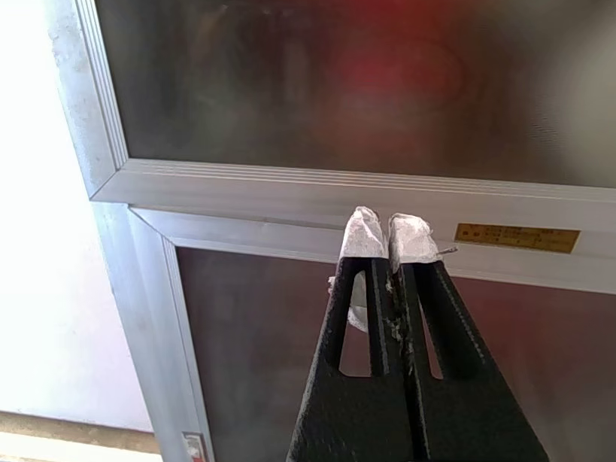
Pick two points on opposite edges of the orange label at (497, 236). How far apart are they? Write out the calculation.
Real span ≈ 9.0 cm
Endpoints: (455, 234), (576, 242)
Span in pixels = sqrt((576 - 455)^2 + (242 - 234)^2) = 121 px
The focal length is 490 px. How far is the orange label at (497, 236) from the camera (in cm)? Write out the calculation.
Depth = focal length * real span / span in pixels = 490 * 9.0 / 121 = 36.4 cm
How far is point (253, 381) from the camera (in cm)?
50.5
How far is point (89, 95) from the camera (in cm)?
33.4
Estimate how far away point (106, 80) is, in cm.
33.3
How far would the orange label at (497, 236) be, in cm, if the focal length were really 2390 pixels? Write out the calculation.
Depth = focal length * real span / span in pixels = 2390 * 9.0 / 121 = 177.8 cm
